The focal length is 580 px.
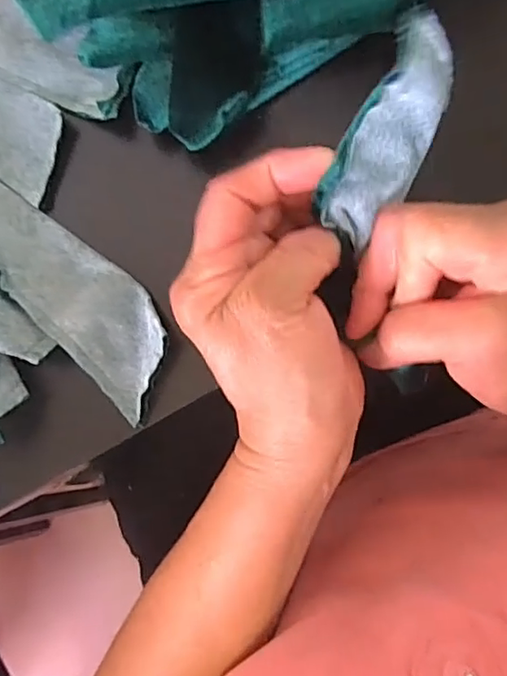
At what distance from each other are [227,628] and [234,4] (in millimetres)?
310

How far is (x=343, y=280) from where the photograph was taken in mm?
259

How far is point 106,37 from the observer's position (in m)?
0.331

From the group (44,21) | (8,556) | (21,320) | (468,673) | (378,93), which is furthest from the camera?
(8,556)

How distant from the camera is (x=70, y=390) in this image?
360mm

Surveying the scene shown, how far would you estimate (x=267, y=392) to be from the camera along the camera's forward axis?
22.8cm

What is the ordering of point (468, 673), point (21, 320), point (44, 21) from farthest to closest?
point (44, 21) → point (21, 320) → point (468, 673)

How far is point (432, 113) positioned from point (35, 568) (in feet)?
3.525

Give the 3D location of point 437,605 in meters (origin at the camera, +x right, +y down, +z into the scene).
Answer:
(0.074, 0.108, 0.223)

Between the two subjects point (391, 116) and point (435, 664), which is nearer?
point (435, 664)

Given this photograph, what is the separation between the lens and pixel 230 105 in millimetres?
305

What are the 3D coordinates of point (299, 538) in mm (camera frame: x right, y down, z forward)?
(21, 93, 261)

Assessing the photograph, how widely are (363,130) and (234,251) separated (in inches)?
2.78

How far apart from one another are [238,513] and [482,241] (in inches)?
5.85

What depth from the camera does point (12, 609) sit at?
1.030 meters

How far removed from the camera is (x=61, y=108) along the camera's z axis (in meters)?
0.341

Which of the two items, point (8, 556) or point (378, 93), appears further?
point (8, 556)

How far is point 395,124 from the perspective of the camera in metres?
0.242

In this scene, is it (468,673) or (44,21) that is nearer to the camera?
(468,673)

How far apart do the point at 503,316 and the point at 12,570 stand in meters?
1.061

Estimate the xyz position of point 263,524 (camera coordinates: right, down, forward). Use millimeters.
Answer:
(4, 79, 242)

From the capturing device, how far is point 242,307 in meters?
0.225

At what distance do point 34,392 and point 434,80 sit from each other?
0.264 meters
